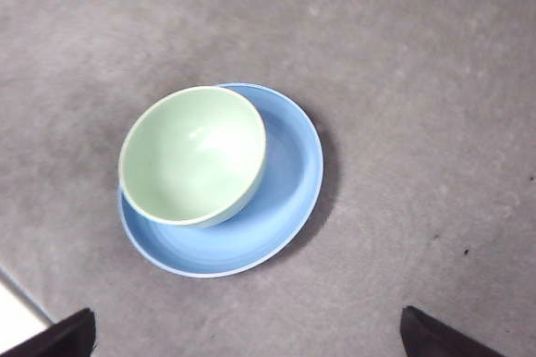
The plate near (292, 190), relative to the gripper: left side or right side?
Right for the plate near (292, 190).
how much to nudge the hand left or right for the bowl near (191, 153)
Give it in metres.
0.056 m to the left or so.
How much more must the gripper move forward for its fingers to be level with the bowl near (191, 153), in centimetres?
Around 31.0 cm forward.
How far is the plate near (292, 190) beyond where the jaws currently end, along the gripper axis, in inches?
10.3 in or so.
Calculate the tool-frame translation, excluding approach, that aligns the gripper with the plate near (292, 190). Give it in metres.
It's 0.041 m to the right and 0.040 m down in the gripper's frame.
